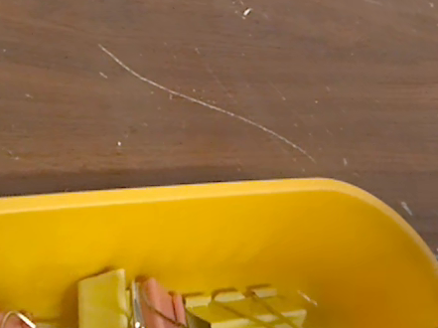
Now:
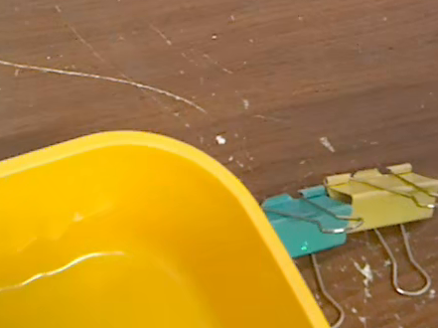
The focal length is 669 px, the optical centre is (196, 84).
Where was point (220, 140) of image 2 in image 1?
hidden
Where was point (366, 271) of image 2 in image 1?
out of view
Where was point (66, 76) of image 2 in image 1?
[208, 109]
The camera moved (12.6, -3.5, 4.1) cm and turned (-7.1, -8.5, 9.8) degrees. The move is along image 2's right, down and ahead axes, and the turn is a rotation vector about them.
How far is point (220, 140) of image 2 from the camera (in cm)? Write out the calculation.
Same point in image 1: hidden, so can't triangulate
Depth ≈ 33.3 cm
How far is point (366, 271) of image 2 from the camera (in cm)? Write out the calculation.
Same point in image 1: out of view, so can't triangulate
Depth ≈ 31.1 cm
